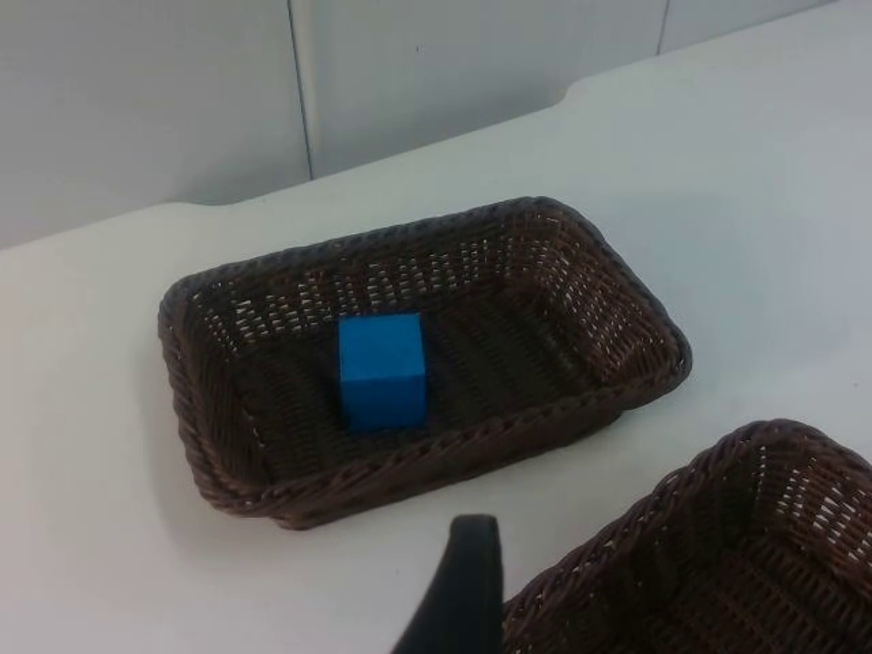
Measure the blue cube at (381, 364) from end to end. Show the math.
True size ≈ 7.0 cm
Opposite edges: (378, 316), (386, 428)
Apparent size = √((386 - 378)² + (428 - 316)²) = 112 px
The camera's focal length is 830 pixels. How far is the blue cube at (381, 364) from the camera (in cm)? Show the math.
Depth = focal length · true size / apparent size = 830 · 7.0 / 112 = 51.9 cm
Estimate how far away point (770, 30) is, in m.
0.941
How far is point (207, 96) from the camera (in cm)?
66.3
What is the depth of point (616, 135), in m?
0.786
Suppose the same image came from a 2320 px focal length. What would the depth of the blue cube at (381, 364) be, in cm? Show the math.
Depth = focal length · true size / apparent size = 2320 · 7.0 / 112 = 145.0 cm
